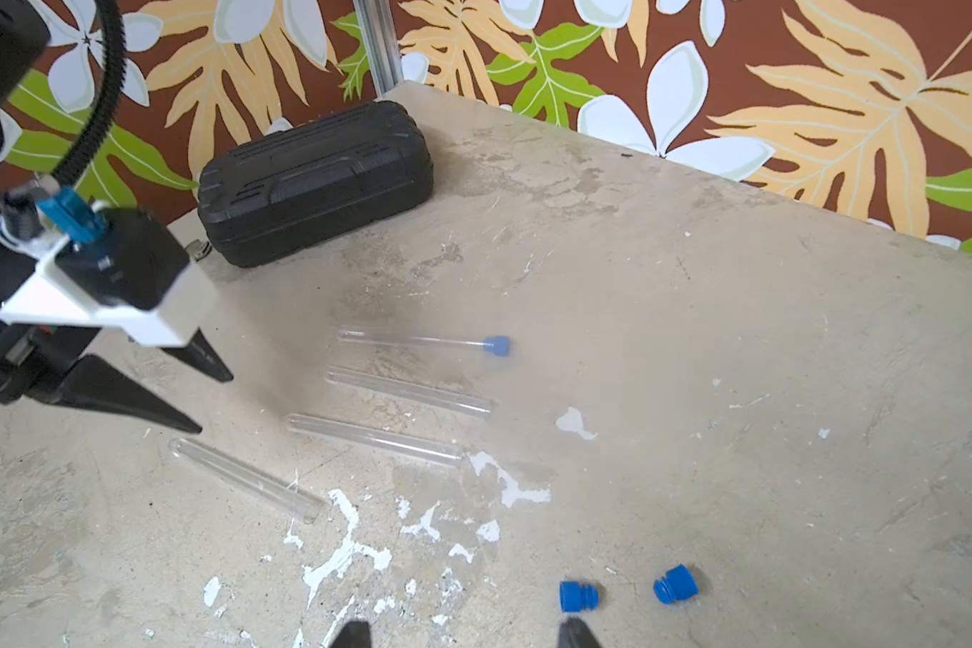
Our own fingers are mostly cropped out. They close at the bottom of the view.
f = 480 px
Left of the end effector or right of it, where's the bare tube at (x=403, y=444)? left
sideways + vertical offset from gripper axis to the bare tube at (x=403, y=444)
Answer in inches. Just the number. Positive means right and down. (-1.8, 4.7)
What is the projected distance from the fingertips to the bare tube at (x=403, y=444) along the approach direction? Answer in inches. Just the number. 9.4
